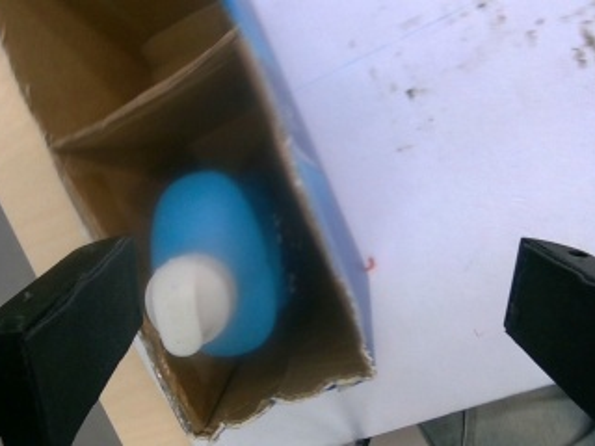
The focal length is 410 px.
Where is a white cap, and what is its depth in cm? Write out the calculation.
Position in the image: (192, 288)
Edge pixels: (153, 320), (233, 280)
Apparent size = √((233 − 153)² + (320 − 280)²) = 89 px
Physical size ≈ 3.1 cm
Depth = focal length × physical size ÷ apparent size = 410 × 3.1 ÷ 89 = 14.3 cm
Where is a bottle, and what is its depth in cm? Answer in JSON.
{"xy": [216, 292], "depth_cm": 14.3}
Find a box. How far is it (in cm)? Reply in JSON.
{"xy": [153, 93], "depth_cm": 15.7}
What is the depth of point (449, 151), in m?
0.306
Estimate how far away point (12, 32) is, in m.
0.184
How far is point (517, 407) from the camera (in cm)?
42.8
